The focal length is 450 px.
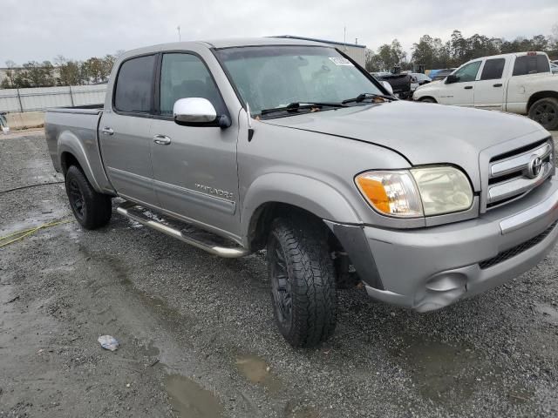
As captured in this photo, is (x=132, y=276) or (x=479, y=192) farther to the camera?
(x=132, y=276)

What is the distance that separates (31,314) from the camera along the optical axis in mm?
3486

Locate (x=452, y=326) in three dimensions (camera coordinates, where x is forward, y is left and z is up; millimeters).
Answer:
(2930, -1124, -763)

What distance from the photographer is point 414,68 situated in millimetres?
30781

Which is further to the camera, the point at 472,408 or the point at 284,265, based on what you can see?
the point at 284,265

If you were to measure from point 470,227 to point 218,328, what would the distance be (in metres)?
1.80

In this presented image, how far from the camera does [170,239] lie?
193 inches

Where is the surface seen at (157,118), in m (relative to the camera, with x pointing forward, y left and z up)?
(3.63, 0.97, 0.72)

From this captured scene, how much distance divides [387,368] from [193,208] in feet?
5.76

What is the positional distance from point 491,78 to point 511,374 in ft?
31.6

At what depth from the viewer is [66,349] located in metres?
2.97

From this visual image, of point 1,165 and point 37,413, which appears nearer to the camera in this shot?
point 37,413

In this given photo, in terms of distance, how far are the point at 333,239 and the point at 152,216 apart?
248 centimetres

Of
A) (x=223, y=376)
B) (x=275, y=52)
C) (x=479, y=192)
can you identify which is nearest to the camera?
(x=479, y=192)

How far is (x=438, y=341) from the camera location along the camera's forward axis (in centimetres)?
279

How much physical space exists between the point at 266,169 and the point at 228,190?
0.44 m

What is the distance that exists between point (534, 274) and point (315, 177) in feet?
7.52

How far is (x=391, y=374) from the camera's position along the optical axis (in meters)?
2.53

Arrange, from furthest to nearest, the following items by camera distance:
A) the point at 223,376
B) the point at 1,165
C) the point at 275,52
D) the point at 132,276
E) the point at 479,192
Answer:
the point at 1,165
the point at 132,276
the point at 275,52
the point at 223,376
the point at 479,192

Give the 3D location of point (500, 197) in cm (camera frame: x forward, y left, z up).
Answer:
(229, -112, 6)

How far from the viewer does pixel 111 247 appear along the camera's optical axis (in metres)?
4.78

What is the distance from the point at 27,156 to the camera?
40.0ft

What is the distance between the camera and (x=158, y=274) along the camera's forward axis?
4.05 m
